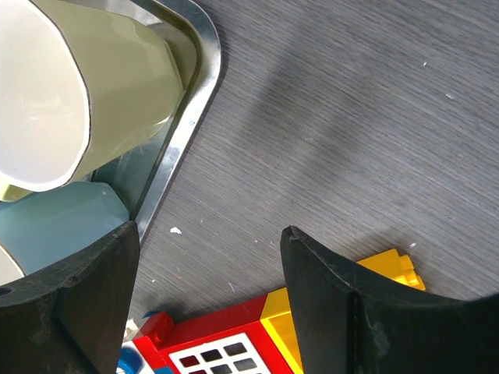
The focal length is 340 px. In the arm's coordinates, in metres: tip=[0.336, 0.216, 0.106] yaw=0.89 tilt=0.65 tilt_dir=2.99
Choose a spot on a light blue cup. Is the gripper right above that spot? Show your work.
Light blue cup: at (12, 238)
Going straight down, the gripper lands at: (259, 175)
Gap right in the image ≈ -0.116 m
Gap up in the image ≈ -0.021 m
Image right, in the arm's axes = (cos(yaw), sin(yaw)) = (cos(0.89), sin(0.89)) = (0.629, 0.777)
Image up, in the arm's axes = (-sin(yaw), cos(yaw)) = (-0.777, 0.629)
Move = gap right · image right + gap up · image up = -0.116 · (0.629, 0.777) + (-0.021) · (-0.777, 0.629) = (-0.057, -0.103) m
Goal = tip + move = (0.336, 0.216) + (-0.057, -0.103) = (0.279, 0.113) m
Distance to move = √((-0.057)² + (-0.103)²) = 0.118 m
Lined up (within 0.02 m)? 0.118 ≥ 0.02, so no
